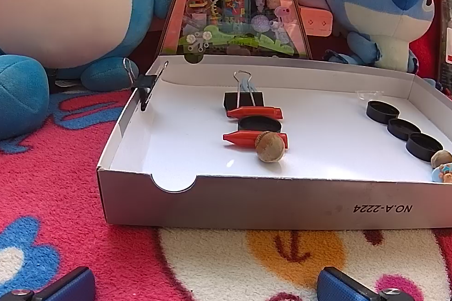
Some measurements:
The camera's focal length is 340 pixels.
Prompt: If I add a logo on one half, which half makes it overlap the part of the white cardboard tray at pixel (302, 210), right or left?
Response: right

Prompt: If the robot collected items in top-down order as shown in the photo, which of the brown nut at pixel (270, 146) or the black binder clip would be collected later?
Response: the brown nut

